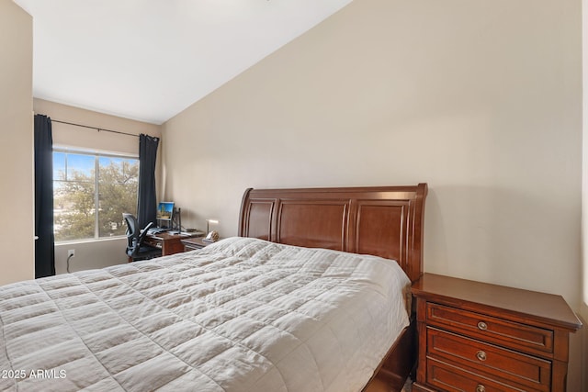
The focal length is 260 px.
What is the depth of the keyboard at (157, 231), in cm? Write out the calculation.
Endpoints: (147, 232), (167, 230)
True size ≈ 32.1 cm
Apparent size = √((167 − 147)² + (232 − 230)²) = 20 px
Depth = focal length × true size ÷ apparent size = 260 × 32.1 ÷ 20 = 417.3 cm
